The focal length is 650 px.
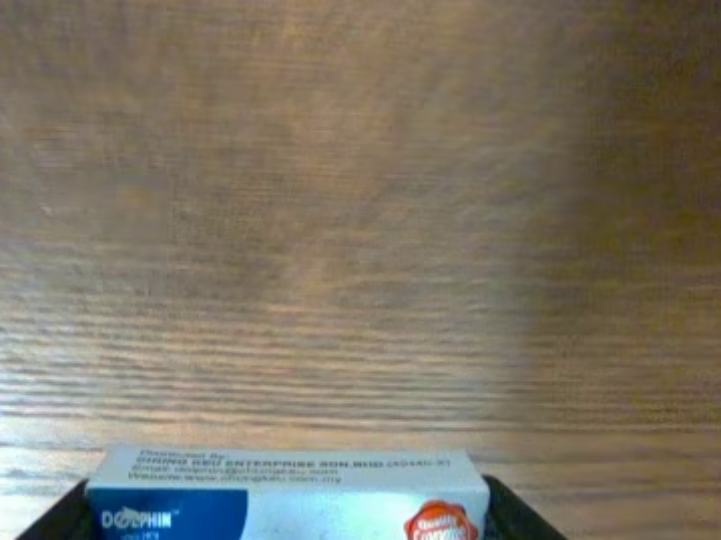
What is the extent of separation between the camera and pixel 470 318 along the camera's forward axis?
137 millimetres

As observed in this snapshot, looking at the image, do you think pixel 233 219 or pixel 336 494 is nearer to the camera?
pixel 336 494

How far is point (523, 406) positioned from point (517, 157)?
0.053 meters

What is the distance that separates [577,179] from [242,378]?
79mm

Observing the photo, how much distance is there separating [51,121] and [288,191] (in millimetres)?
48

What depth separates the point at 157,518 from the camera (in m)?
0.079

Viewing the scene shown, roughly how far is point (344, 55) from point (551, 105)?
4.0 centimetres

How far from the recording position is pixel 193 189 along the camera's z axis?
0.127m

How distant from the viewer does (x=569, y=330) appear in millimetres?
139

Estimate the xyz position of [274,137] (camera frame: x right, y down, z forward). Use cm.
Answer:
(-1.7, -2.6, 12.6)

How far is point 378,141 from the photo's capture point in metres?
0.127

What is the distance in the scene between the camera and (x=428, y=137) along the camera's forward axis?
0.128 meters

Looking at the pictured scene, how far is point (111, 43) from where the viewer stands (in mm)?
120

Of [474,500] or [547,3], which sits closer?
[474,500]

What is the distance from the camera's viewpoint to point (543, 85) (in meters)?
0.127

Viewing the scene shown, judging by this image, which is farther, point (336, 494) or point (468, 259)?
point (468, 259)

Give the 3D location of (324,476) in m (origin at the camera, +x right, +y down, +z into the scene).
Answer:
(-0.005, 0.027, 0.084)

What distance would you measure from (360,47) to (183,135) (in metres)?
0.038

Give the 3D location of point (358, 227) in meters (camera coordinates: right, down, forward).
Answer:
(-0.001, -0.008, 0.131)

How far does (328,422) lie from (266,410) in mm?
14

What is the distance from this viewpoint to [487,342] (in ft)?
0.453
